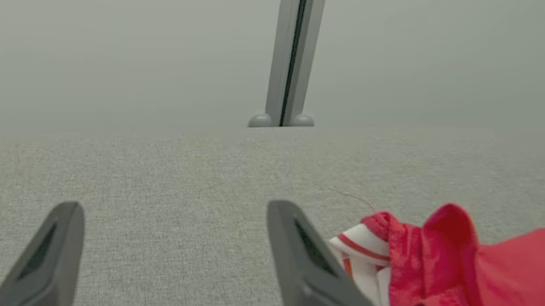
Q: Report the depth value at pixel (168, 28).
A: 68.5 cm
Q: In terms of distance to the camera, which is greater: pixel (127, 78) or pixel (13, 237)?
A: Pixel (127, 78)
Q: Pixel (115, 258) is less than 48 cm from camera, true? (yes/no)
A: Yes
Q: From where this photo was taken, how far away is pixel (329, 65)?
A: 78.3 cm
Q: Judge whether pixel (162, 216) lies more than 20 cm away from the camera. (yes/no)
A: Yes
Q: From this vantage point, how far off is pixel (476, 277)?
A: 20.6 cm
